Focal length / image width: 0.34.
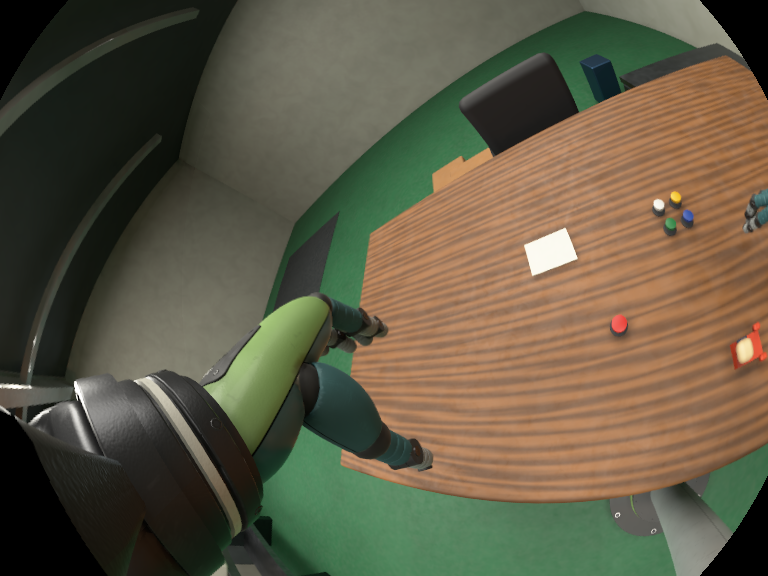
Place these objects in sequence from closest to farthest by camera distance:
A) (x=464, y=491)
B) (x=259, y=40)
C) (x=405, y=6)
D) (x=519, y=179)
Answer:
(x=464, y=491)
(x=519, y=179)
(x=405, y=6)
(x=259, y=40)

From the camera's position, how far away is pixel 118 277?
3.434 metres

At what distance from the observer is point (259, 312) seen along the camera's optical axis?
5.816 m

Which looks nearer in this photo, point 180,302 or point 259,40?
point 259,40

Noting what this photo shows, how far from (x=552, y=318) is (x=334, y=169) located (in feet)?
19.949

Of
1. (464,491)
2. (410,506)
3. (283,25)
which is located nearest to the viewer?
(464,491)

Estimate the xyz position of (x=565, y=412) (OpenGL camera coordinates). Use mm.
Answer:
(377, -258, -398)

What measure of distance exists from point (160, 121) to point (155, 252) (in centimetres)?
291.1

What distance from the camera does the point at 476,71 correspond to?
3.086 m

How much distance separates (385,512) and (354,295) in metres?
2.221

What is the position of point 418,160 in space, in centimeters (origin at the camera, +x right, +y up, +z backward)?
(46.2, 170.8, -314.1)

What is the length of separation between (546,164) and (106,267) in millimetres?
7048

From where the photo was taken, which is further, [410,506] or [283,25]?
[283,25]

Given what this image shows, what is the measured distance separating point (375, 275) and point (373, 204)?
8.828ft

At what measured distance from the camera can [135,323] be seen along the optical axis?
3.554 meters

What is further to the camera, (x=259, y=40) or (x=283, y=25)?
(x=259, y=40)

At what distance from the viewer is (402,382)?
77.6 cm

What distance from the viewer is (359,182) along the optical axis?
4.474 metres

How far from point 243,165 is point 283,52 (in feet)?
10.472

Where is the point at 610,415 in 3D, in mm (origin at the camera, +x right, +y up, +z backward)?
(443, -249, -320)

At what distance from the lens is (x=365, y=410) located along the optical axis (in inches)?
3.88

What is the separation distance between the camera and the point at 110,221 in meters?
2.880

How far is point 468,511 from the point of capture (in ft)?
3.402
